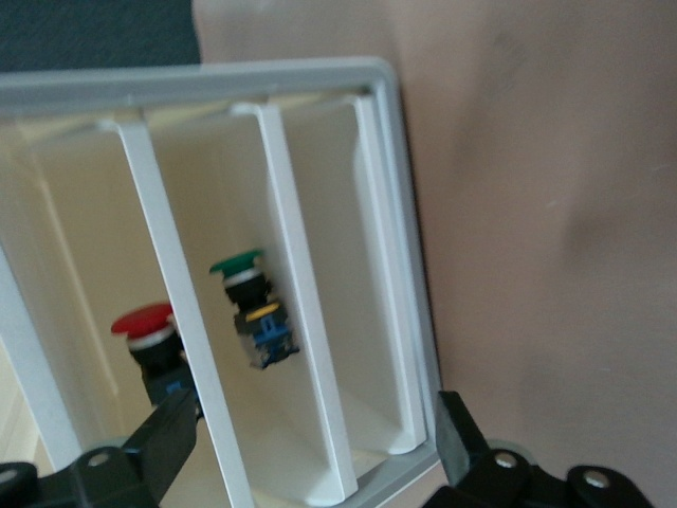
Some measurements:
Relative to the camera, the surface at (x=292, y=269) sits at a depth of 23.8 cm.
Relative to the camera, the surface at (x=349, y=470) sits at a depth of 26.9 cm.
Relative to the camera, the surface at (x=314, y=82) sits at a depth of 22.5 cm.
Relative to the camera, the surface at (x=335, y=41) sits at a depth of 29.9 cm.
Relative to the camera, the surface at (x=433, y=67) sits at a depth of 23.1 cm.
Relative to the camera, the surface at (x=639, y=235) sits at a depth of 16.4 cm.
